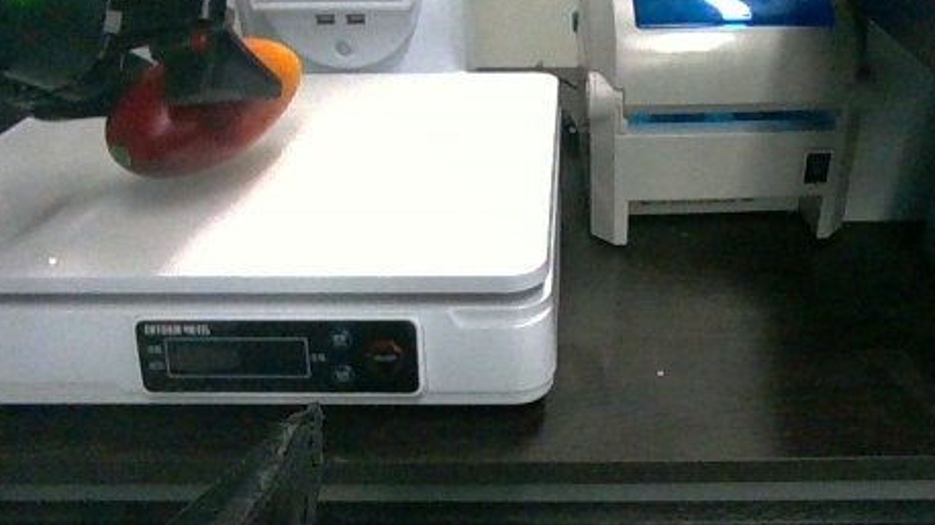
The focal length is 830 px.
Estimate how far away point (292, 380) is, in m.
0.38
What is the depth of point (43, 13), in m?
0.32
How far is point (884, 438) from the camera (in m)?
0.40
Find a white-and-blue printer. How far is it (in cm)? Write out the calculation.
Location: (717, 52)
Opposite edges: (586, 97), (847, 92)
Size in the image = √((847 - 586)² + (97 - 92)²) = 261 px
True size ≈ 16.4 cm
Depth = focal length × true size / size in the image = 830 × 16.4 / 261 = 52.2 cm
